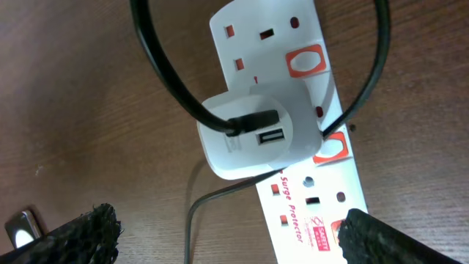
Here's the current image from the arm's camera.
1. Fingertips: closer than 2 centimetres to the charger at <253, 153>? Yes or no?
no
